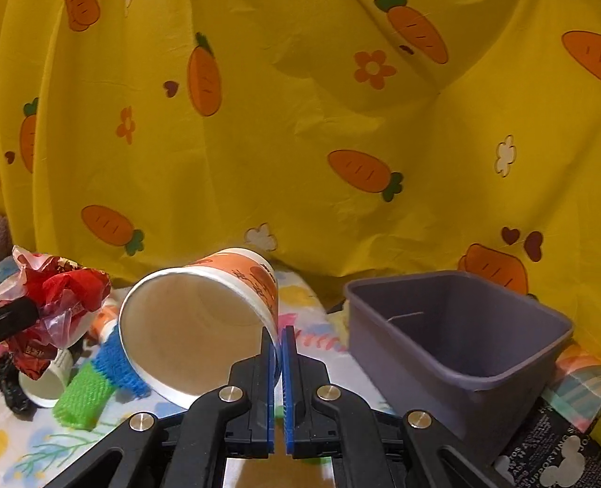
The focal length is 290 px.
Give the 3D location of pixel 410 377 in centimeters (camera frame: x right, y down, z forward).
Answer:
(9.5, 10.9, 21.4)

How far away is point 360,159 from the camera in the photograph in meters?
0.57

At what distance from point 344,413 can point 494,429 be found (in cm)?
25.7

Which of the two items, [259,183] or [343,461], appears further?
[259,183]

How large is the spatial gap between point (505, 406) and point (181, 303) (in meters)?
0.28

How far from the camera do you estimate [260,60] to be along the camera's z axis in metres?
0.52

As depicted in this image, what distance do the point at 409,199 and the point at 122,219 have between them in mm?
627

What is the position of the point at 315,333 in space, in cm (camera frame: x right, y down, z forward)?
(2.1, 11.9, 37.6)

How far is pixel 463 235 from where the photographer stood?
50.3cm

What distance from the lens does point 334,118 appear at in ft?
1.80

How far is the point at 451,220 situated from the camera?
544 millimetres

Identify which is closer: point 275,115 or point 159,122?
point 159,122

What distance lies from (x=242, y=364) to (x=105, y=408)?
283 millimetres

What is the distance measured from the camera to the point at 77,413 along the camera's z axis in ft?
0.64

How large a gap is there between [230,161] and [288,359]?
433 mm

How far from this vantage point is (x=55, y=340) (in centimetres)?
11.7

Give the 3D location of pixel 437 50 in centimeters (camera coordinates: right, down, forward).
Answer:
(25.7, -35.8, 40.1)

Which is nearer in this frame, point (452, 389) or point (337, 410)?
point (337, 410)

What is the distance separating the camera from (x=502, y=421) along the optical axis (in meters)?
0.19

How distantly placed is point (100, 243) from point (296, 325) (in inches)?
18.85

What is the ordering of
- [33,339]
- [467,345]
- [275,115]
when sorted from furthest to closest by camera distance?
1. [275,115]
2. [467,345]
3. [33,339]

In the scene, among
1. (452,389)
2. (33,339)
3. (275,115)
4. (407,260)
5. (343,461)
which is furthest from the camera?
(407,260)

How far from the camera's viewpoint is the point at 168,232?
0.54 m
